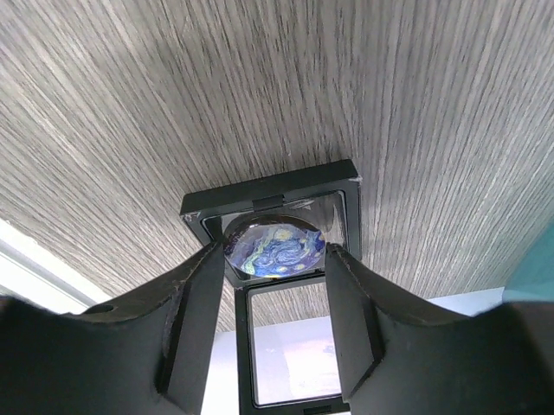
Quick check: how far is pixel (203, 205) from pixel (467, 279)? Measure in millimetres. Approx. 194mm
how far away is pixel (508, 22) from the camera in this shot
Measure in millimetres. Approx. 94mm
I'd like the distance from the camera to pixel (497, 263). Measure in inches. Approx. 8.5in
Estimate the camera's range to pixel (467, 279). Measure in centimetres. Approx. 23.0cm
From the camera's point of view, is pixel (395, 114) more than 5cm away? Yep
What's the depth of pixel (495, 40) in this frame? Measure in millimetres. Approx. 98mm
